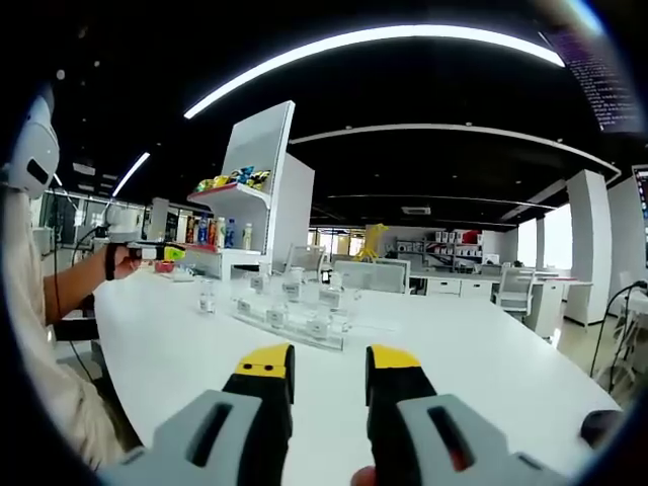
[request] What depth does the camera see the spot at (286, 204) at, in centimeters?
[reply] Roughly 334.3 centimeters.
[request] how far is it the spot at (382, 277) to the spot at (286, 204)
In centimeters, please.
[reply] About 248.3 centimeters apart.
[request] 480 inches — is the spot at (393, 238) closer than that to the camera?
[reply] yes
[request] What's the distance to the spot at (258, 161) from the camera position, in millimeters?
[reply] 1424 millimeters from the camera.
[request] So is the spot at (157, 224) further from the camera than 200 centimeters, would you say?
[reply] yes
